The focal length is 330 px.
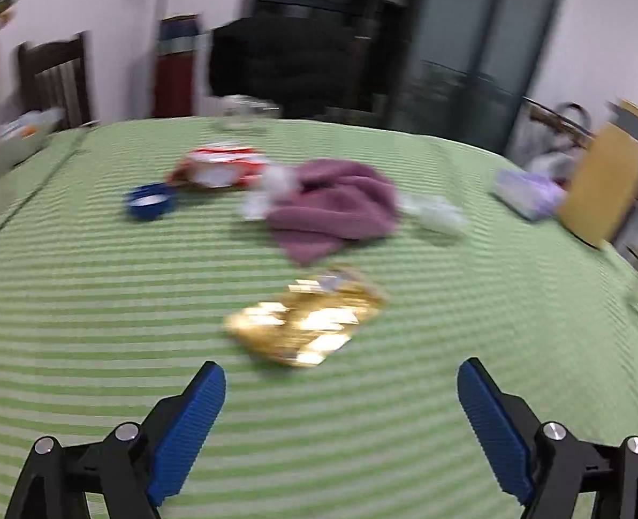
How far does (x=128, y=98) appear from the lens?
1.38 meters

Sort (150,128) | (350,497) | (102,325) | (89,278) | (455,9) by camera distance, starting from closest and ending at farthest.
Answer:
1. (350,497)
2. (102,325)
3. (89,278)
4. (150,128)
5. (455,9)

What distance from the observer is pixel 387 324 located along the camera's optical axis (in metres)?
0.26

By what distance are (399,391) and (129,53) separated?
185.1cm

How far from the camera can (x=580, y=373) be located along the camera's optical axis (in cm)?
24.1

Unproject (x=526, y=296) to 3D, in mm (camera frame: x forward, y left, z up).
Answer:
(324, -239, -40)

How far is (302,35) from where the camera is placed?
907mm

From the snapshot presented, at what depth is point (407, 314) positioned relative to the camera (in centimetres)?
27.4

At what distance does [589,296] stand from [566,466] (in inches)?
17.76

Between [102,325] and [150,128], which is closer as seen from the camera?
[102,325]

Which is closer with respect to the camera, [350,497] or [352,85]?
[350,497]

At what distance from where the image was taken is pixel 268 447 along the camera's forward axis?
0.556 ft

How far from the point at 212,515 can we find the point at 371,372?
0.15m

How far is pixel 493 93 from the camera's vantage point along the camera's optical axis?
6.876 feet

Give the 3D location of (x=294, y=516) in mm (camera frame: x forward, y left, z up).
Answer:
(138, 16, -138)

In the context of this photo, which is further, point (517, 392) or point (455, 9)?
point (455, 9)

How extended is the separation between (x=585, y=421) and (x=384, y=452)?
20.3 centimetres

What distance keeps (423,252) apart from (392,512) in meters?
0.27

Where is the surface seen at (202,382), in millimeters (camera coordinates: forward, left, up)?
(95, 38, -38)

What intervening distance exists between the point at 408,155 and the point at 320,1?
320.6 centimetres

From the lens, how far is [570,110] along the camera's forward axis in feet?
6.64

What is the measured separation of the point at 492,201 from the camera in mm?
521

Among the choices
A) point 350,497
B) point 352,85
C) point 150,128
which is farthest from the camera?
point 352,85
